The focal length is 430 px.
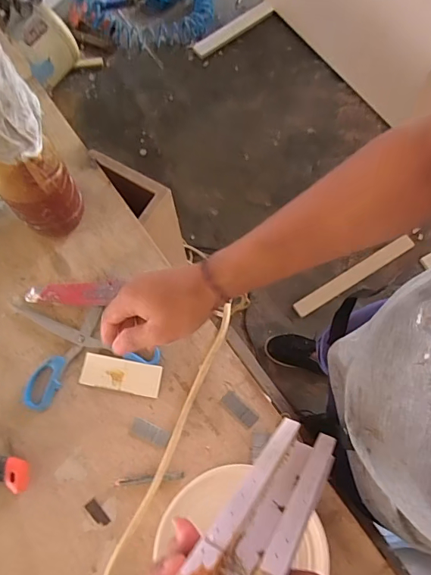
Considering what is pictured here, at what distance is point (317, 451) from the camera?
1.235 ft

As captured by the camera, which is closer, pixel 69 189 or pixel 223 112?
pixel 69 189

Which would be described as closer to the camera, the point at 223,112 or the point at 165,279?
the point at 165,279

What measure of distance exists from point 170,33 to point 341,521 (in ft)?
6.264

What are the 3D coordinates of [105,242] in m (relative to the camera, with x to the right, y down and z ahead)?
(-0.150, -0.055, 0.599)

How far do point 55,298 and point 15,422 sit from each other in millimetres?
161

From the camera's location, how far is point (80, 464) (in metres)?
0.496

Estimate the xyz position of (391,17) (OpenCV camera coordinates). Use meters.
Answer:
(0.587, -0.877, 1.509)

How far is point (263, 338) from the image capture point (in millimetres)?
1414

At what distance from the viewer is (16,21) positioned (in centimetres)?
150.1

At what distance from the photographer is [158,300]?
389 millimetres

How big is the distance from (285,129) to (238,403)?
1406mm

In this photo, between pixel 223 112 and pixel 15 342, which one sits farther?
pixel 223 112

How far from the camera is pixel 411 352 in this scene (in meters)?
0.337

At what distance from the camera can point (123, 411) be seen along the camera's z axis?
514mm

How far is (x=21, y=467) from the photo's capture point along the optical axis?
482 mm

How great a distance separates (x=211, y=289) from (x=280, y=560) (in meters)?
0.220

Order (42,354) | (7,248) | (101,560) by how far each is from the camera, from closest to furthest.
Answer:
1. (101,560)
2. (42,354)
3. (7,248)

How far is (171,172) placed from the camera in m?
1.640

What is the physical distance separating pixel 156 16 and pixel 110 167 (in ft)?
4.672

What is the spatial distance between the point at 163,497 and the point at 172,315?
236 mm

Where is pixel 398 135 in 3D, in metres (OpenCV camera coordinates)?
(0.149, -0.119, 0.359)

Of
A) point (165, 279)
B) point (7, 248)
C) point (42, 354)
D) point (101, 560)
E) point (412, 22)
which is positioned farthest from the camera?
point (412, 22)
